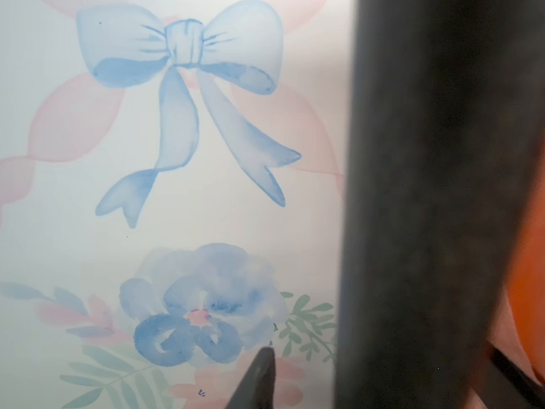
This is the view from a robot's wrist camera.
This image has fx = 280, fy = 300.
Relative to the camera, pixel (186, 366) sits at a depth of 31.8 centimeters.
The difference in camera distance, pixel (269, 323) minus pixel (23, 24), is 9.2 centimeters.
The depth of pixel (227, 244) is 27.2 centimeters.
The 3D distance between pixel (186, 366) and pixel (193, 54) comes to 28.1 centimeters.
The camera is separated from pixel (263, 161) by 24.6 centimeters.
The front-to-back separation from pixel (193, 54) back to pixel (71, 211) is 3.9 centimeters.
